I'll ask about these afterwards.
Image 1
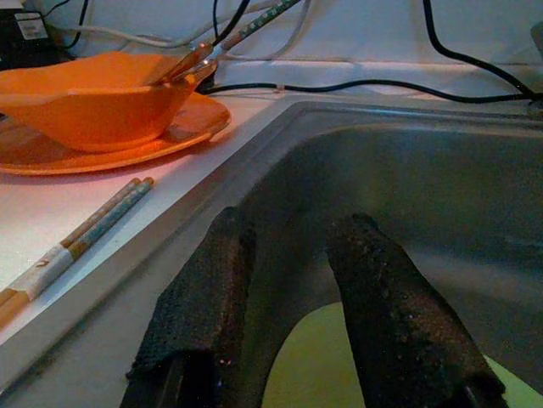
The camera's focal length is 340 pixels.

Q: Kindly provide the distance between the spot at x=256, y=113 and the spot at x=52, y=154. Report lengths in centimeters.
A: 20.9 centimetres
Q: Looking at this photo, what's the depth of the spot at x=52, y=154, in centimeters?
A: 29.1 centimetres
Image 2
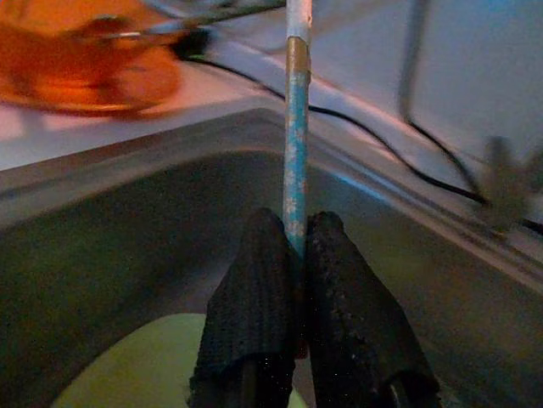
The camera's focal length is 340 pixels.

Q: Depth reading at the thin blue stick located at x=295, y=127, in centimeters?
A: 9.6 centimetres
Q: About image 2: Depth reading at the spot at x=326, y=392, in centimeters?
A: 6.6 centimetres
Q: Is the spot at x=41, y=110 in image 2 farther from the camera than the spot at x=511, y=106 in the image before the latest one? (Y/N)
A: N
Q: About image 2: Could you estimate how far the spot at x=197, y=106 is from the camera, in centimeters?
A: 35.1 centimetres
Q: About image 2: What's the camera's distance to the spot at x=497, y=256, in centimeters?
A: 30.2 centimetres
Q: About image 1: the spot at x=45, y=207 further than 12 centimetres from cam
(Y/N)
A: Y
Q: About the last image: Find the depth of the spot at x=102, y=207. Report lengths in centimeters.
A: 21.9 centimetres
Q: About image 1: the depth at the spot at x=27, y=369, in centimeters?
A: 12.3 centimetres
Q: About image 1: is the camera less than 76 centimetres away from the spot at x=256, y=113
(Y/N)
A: Y
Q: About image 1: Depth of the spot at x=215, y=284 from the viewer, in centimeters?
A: 6.6 centimetres
